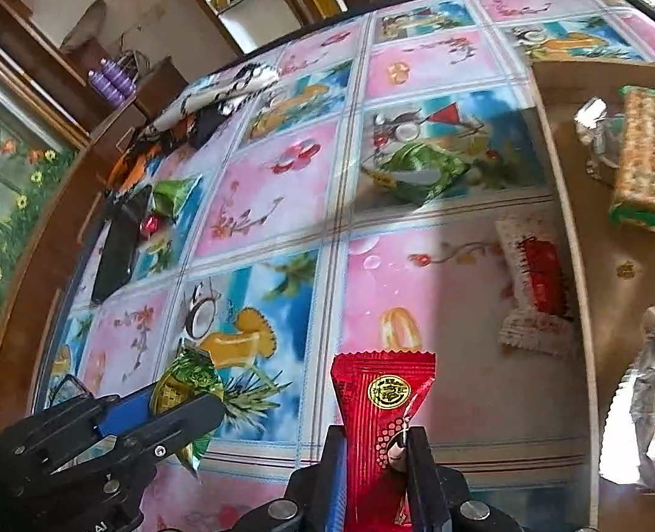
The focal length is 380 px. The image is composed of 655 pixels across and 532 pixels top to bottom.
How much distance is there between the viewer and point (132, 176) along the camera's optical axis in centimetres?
50.9

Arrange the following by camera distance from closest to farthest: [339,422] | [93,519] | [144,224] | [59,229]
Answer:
[93,519] < [339,422] < [144,224] < [59,229]

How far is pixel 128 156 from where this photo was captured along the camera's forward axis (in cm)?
53.4

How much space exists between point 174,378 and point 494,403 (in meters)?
0.150

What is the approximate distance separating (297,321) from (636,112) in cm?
23.4

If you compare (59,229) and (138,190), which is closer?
(138,190)

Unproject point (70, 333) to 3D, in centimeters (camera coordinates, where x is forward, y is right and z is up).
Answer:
(38.8, -32.4, -6.5)

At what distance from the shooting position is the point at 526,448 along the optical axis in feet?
0.430

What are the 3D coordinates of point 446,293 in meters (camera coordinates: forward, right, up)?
(0.191, 0.062, -0.014)

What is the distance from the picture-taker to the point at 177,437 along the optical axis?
0.460ft

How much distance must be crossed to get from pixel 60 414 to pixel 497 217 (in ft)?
0.883

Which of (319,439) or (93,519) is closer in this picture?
(93,519)

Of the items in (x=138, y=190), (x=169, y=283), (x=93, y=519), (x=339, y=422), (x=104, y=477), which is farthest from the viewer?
(x=138, y=190)

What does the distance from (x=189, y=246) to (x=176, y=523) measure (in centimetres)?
23.1

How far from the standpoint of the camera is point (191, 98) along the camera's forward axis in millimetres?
464

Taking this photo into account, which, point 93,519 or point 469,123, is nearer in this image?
point 93,519

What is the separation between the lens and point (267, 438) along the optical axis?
0.629ft

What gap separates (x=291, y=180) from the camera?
0.309 meters

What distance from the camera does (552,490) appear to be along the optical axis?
4.55 inches

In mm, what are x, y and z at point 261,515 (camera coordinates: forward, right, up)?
(68, -16, -53)

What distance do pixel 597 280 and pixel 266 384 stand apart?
0.190 m

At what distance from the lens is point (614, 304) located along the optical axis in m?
0.141

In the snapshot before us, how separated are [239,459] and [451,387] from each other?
12.7 centimetres
